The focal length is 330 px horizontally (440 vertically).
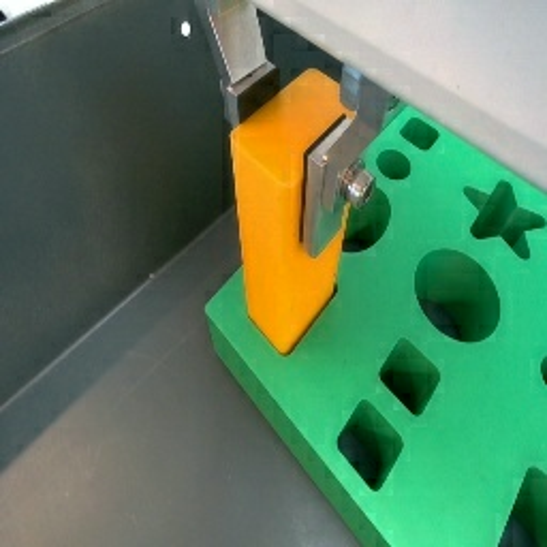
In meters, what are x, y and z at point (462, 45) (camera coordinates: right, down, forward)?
(0.038, -0.033, 0.064)

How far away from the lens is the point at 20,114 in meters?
0.187

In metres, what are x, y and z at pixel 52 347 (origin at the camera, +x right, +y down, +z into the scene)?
(-0.157, 0.041, 0.241)

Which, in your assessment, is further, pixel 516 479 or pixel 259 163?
pixel 516 479

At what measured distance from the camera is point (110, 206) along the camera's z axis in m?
0.237

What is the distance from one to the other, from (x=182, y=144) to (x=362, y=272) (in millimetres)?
153

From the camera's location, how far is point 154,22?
8.50 inches

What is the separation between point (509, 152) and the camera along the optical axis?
66 millimetres

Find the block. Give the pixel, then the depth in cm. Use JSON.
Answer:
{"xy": [278, 236], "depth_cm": 13.2}

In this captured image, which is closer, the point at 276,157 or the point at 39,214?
the point at 276,157

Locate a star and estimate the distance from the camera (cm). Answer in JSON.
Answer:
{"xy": [503, 214], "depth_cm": 25.3}

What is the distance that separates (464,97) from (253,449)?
0.642 ft

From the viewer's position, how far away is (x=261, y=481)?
0.690ft

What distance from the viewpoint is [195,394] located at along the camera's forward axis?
0.235 m

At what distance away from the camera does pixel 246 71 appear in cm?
12.4

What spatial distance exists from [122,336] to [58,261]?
6.0cm

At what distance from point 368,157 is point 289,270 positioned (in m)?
0.151

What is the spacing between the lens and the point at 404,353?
20.3 centimetres

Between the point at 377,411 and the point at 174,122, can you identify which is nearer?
the point at 377,411
